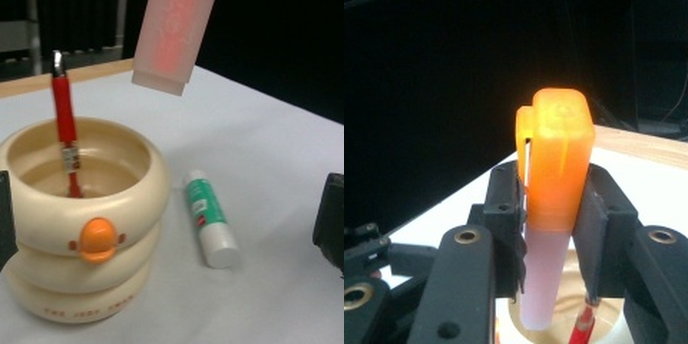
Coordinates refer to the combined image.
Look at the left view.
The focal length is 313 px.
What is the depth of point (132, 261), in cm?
17.3
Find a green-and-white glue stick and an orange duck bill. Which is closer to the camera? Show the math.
Green-and-white glue stick: pixel (211, 218), depth ~ 25.1 cm
Orange duck bill: pixel (95, 238), depth ~ 13.9 cm
Depths: 13.9 < 25.1
Closer to the camera: orange duck bill
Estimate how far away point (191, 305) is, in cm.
21.6
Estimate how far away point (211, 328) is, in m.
0.204
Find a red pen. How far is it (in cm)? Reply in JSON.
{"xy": [63, 121], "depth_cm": 19.0}
